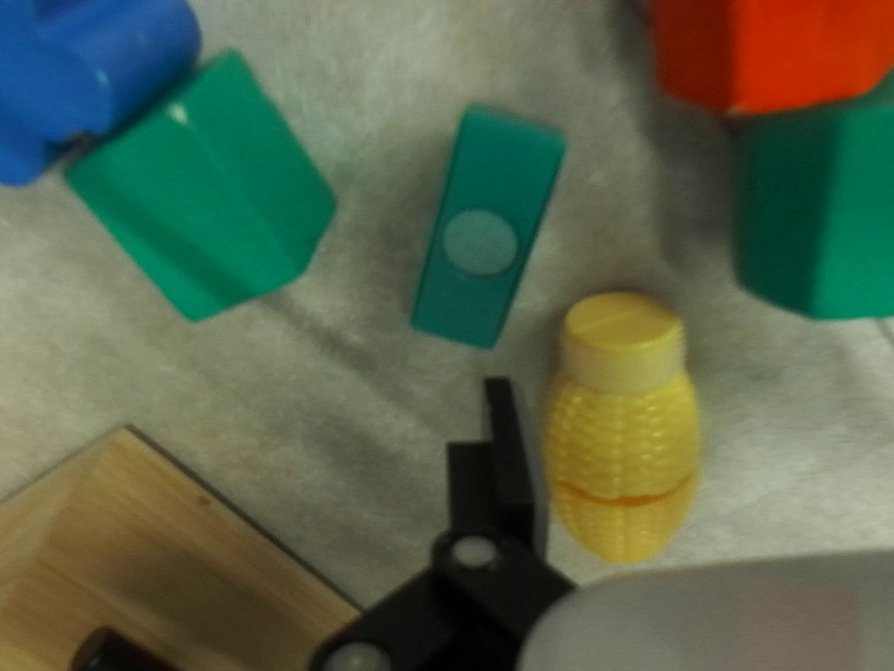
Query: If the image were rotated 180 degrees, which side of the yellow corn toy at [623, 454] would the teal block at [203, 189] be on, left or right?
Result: right
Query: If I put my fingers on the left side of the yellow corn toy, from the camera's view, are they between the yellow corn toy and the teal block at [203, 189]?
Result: yes
